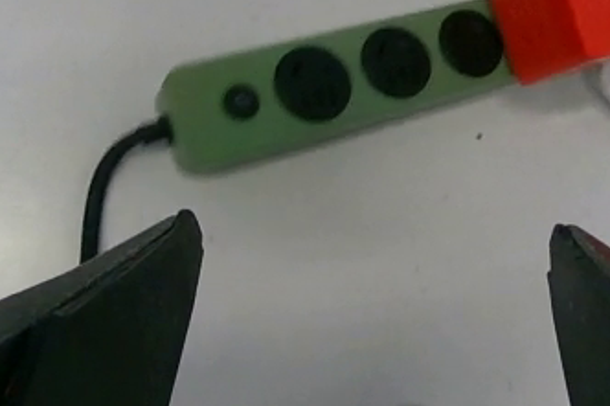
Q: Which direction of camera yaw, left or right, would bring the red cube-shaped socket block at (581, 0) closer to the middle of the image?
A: right
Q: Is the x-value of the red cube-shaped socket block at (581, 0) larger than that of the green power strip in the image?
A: yes
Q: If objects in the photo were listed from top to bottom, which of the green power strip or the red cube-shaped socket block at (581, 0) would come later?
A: the green power strip
